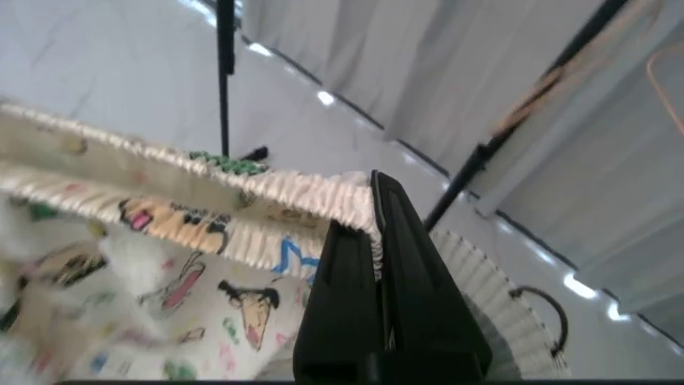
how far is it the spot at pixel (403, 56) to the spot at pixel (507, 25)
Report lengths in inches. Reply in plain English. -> Just about 16.6 inches.
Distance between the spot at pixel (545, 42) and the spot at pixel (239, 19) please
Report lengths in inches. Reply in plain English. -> I get 59.2 inches.
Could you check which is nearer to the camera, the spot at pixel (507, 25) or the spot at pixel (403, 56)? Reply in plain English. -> The spot at pixel (507, 25), I think.
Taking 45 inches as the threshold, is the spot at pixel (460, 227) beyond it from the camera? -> Yes.
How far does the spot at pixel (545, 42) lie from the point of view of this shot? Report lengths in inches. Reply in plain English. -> Around 44.3 inches.
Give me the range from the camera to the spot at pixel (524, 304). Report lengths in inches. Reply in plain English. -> Roughly 29.8 inches.
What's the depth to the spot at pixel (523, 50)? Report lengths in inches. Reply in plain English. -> Roughly 46.5 inches from the viewpoint.
